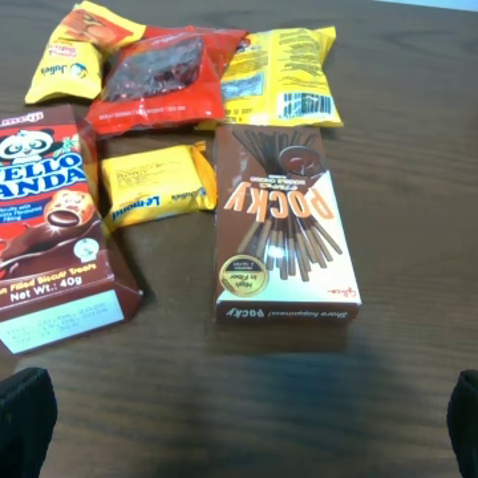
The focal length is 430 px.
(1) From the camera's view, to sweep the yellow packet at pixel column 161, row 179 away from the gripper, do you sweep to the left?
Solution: Yes.
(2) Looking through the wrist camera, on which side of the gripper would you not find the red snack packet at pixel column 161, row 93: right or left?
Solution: Right.
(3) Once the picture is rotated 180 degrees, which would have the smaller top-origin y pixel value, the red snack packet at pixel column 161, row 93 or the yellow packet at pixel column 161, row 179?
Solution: The yellow packet.
